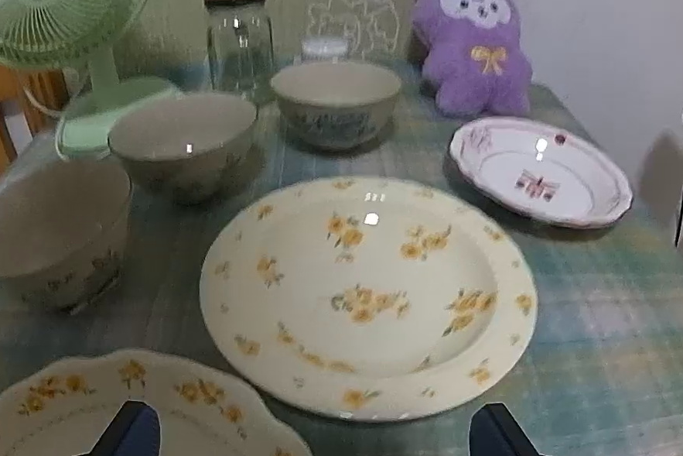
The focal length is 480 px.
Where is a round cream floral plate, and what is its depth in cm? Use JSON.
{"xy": [357, 298], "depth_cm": 31.0}
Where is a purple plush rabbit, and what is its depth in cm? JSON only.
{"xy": [478, 67], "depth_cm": 48.0}
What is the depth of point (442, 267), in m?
0.321
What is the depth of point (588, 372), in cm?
26.5
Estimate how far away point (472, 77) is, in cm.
48.4
